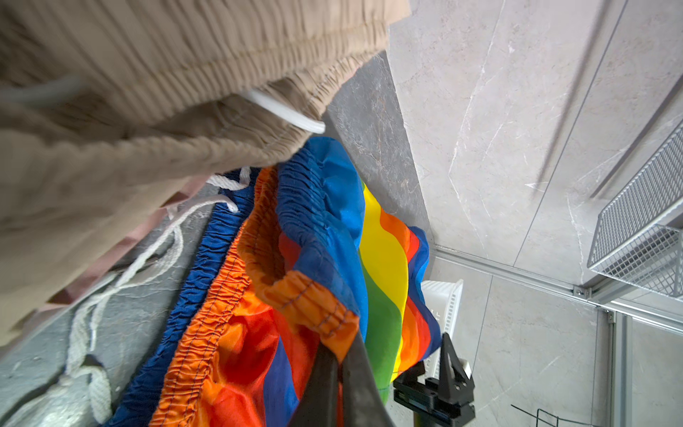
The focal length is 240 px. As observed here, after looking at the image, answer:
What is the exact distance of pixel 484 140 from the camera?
398 mm

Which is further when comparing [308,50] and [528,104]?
[528,104]

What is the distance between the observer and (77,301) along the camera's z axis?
108 millimetres

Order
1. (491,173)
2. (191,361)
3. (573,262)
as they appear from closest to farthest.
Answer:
(191,361) < (491,173) < (573,262)

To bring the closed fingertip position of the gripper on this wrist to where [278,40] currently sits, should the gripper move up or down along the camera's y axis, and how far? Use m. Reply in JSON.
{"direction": "up", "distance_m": 0.098}

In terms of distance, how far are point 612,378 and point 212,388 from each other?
0.906 meters

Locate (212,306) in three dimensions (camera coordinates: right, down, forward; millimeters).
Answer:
(-88, 66, 164)

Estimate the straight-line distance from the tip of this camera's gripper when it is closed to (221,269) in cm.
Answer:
11.3

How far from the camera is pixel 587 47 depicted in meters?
0.248

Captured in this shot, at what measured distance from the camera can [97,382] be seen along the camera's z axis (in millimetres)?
130

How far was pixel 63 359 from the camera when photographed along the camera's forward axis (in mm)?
117

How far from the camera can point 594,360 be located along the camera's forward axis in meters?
0.618

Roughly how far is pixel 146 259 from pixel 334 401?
134 mm

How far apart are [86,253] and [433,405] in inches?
16.18

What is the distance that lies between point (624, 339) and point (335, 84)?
930mm

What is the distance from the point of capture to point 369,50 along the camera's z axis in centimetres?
10.2

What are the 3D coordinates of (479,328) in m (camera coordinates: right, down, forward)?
(0.437, 0.366, 0.753)

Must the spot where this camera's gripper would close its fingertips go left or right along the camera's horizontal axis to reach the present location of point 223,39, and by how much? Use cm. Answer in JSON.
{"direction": "left", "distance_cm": 3.1}

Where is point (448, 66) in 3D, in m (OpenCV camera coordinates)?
(0.146, -0.174, 0.322)

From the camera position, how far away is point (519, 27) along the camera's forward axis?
257mm

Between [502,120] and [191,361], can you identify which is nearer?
[191,361]

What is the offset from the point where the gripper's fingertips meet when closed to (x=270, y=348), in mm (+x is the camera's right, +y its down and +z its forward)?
(-52, 51, 87)

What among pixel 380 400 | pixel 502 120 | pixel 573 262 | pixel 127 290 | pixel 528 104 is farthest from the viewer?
pixel 573 262

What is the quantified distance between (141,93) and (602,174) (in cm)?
53.7

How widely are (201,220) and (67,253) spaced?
0.247 ft

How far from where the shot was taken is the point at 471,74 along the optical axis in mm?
319

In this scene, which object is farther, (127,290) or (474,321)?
(474,321)
